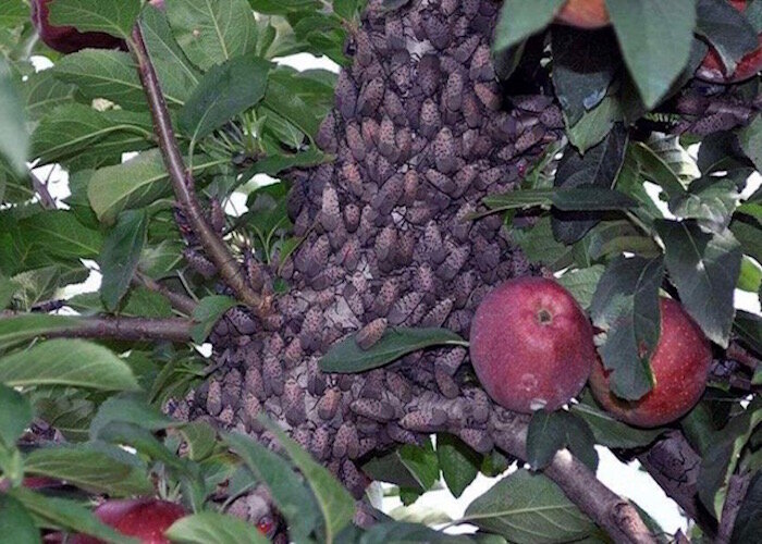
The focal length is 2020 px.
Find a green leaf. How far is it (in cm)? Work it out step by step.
Location: (384, 348)
Edges: (319, 363), (456, 334)
Apparent size = √((456 - 319)² + (363 - 334)²) = 140 px
Actual size ≈ 8.5 cm
Depth = focal length · actual size / apparent size = 2020 · 8.5 / 140 = 122.6 cm
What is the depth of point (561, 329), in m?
1.25
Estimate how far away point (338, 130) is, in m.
1.31
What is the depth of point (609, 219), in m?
1.32
